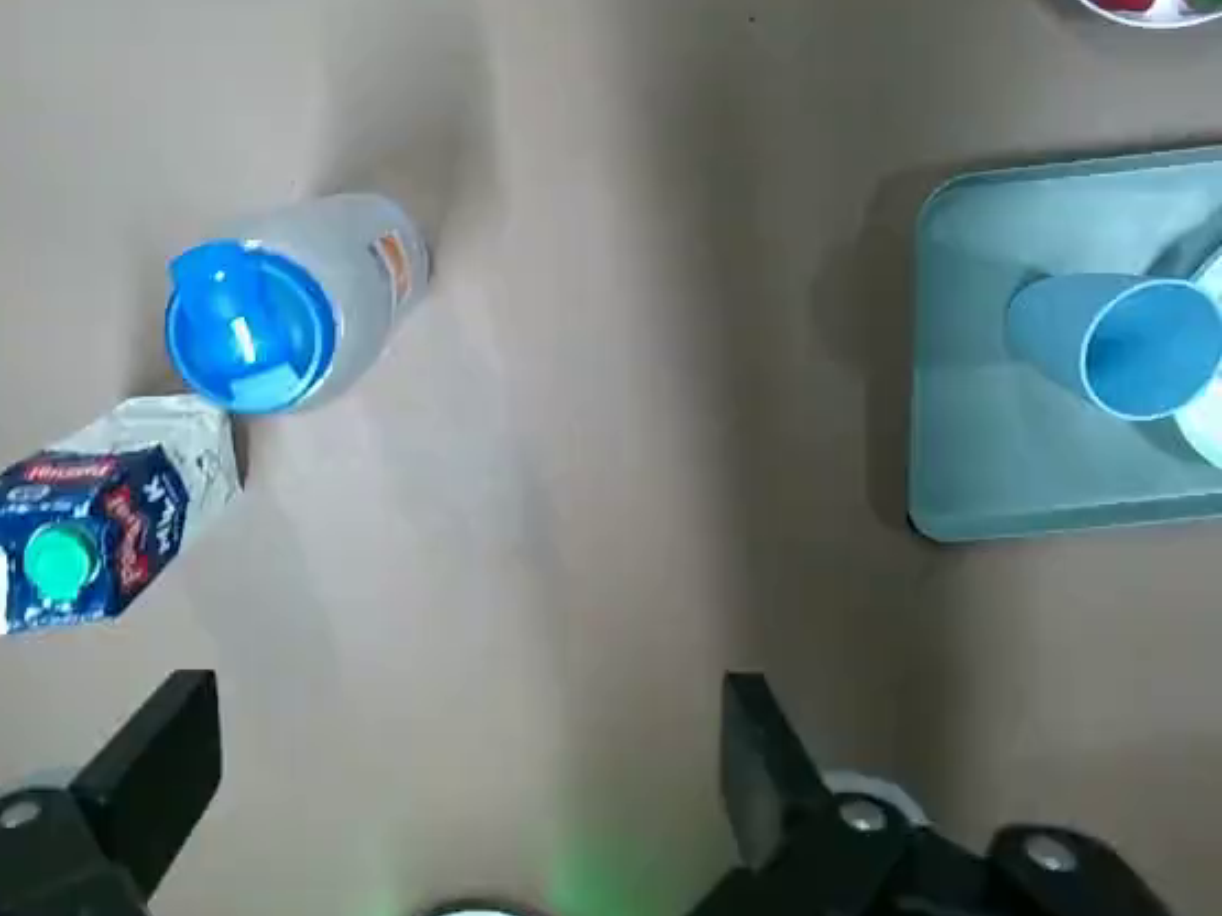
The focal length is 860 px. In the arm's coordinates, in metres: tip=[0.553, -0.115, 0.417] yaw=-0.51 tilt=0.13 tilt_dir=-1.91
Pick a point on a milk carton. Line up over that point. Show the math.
Milk carton: pixel (93, 520)
Going straight down, the gripper lands at: (504, 324)
Error right in the picture ≈ -0.197 m
Error up in the picture ≈ -0.064 m
Picture right, in the arm's axes = (cos(yaw), sin(yaw)) = (cos(-0.51), sin(-0.51)) = (0.873, -0.488)
Picture up, in the arm's axes = (-sin(yaw), cos(yaw)) = (0.488, 0.873)
Move = error right × picture right + error up × picture up = -0.197 × (0.873, -0.488) + (-0.064) × (0.488, 0.873) = (-0.203, 0.040) m
Goal = tip + move = (0.553, -0.115) + (-0.203, 0.040) = (0.350, -0.075) m
Distance to move = √((-0.203)² + 0.040²) = 0.207 m
Lined up to begin with (within 0.02 m)? 0.207 ≥ 0.02, so no
